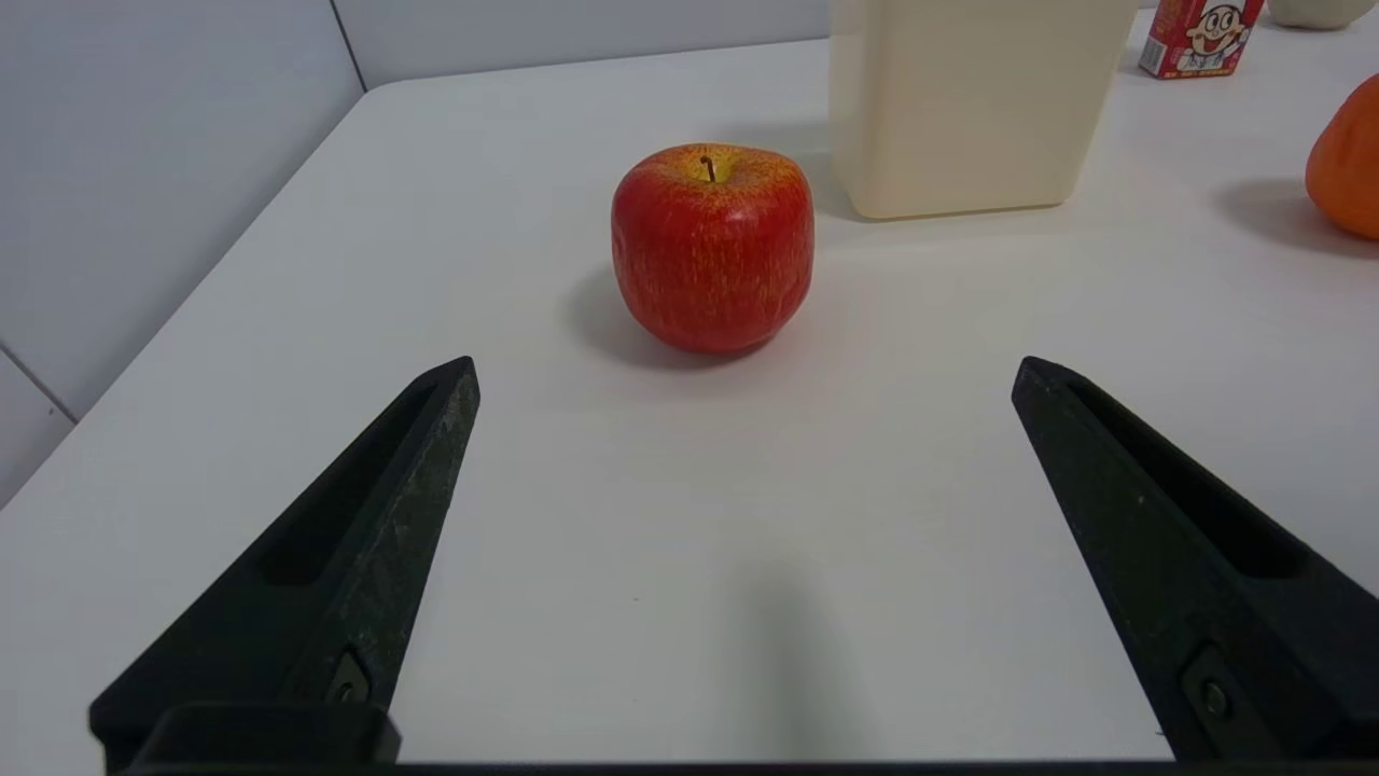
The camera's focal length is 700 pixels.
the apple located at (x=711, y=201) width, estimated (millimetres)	71
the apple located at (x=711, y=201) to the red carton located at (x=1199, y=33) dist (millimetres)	408
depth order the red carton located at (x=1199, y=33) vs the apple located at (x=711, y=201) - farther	red carton
